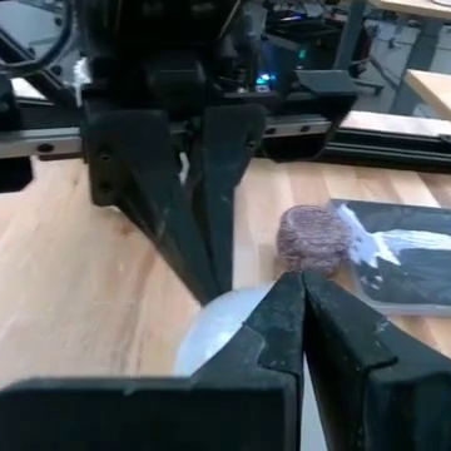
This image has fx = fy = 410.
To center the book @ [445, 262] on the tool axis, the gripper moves 16 centimeters to the right and 11 centimeters down.
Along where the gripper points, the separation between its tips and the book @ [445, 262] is 24 centimeters.
